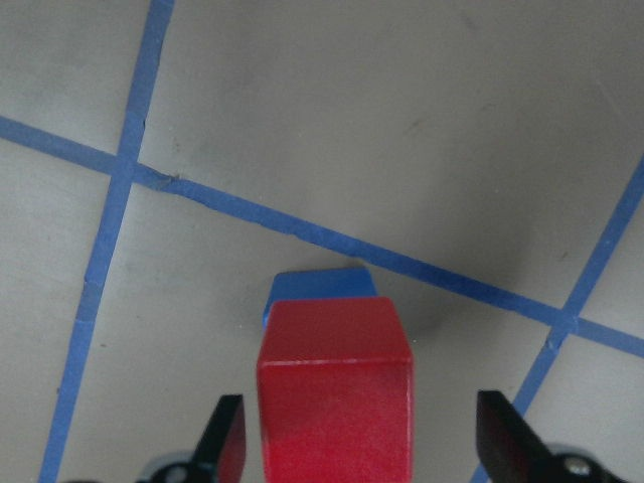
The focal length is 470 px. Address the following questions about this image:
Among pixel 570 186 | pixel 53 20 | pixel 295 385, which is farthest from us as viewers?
pixel 570 186

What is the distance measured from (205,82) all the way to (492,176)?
141mm

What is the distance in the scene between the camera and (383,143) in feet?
0.72

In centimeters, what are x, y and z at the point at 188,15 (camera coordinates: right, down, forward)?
(-5.9, -9.9, 20.5)

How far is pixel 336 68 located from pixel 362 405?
0.14 metres

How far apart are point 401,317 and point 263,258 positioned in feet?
0.26

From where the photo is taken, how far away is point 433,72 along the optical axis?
0.696 ft

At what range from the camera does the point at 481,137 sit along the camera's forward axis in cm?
22.0

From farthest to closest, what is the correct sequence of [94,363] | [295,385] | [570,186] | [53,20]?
[94,363] → [570,186] → [53,20] → [295,385]

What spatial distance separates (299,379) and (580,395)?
194mm

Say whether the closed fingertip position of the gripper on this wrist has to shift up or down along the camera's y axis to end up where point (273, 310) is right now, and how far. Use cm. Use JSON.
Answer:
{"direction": "up", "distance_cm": 3.2}

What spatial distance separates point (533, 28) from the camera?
0.680ft

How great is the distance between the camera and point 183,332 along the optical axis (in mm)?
245

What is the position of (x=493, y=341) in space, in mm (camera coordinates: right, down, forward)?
(90, 53, 248)

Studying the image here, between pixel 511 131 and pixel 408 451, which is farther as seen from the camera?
pixel 511 131

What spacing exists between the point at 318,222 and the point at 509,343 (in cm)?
12.1

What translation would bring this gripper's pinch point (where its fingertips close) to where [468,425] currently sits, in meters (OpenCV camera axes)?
(0.069, 0.045, 0.102)

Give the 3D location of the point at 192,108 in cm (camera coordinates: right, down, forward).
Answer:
(-6.0, -6.1, 21.5)

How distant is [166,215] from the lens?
22.9 cm

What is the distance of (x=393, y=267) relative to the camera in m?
0.24

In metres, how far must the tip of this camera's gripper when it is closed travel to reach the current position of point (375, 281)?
0.09

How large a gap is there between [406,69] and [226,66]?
8.1 cm

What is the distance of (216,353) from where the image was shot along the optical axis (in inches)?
9.80

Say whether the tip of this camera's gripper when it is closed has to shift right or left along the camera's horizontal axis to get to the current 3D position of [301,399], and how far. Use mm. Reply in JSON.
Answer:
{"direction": "left", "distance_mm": 19}

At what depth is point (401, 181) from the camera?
0.739ft

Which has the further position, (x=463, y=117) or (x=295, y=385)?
(x=463, y=117)

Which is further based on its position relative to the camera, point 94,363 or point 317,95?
point 94,363
